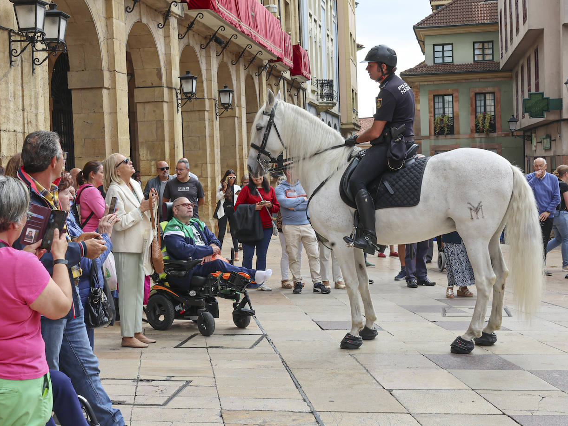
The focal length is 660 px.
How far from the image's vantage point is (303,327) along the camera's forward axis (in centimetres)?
740

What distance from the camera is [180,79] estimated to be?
16333 millimetres

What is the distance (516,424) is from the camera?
4043 millimetres

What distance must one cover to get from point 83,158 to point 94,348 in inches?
297

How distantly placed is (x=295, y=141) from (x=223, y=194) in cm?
872

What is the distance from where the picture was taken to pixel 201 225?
7709 mm

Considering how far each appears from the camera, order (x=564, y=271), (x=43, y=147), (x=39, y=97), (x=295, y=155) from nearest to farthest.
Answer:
(x=43, y=147)
(x=295, y=155)
(x=39, y=97)
(x=564, y=271)

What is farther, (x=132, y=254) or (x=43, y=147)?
(x=132, y=254)

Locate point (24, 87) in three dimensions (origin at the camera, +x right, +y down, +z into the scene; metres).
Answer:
(-3.83, -1.85, 9.84)

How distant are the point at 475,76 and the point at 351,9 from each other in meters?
13.0

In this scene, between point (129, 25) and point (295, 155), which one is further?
point (129, 25)

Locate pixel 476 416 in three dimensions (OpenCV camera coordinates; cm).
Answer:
(124, 131, 424)

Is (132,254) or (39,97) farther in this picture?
(39,97)

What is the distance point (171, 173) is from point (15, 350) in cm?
1418

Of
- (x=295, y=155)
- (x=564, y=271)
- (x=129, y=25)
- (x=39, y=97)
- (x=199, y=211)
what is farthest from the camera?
(x=199, y=211)

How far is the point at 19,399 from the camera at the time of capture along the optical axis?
2646 mm

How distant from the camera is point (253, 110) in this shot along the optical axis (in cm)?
2639

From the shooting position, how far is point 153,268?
6491 millimetres

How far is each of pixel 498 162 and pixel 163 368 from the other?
138 inches

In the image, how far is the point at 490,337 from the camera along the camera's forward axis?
6.25 metres

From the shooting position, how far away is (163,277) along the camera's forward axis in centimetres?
736

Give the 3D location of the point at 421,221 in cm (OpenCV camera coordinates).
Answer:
(130, 8, 622)

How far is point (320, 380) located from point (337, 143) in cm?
256
